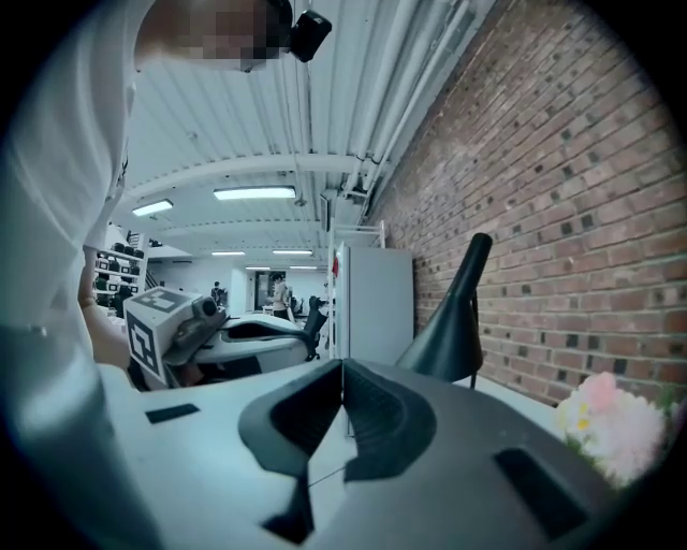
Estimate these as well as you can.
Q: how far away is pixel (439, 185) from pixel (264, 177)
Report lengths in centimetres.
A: ~242.9 cm
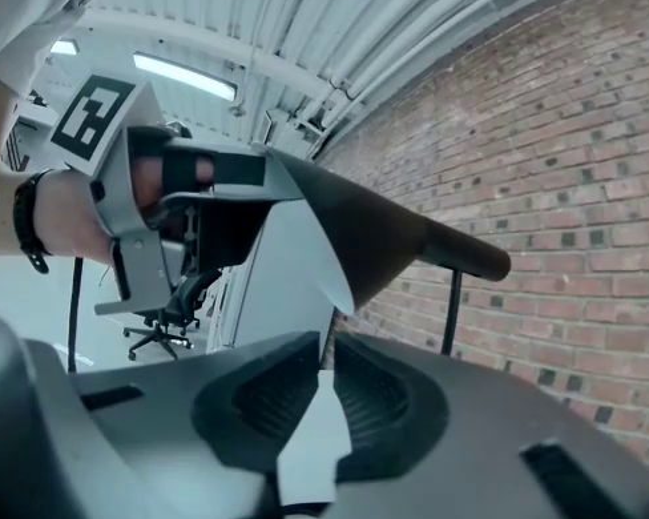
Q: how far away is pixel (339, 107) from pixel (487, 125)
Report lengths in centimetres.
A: ~127.8 cm
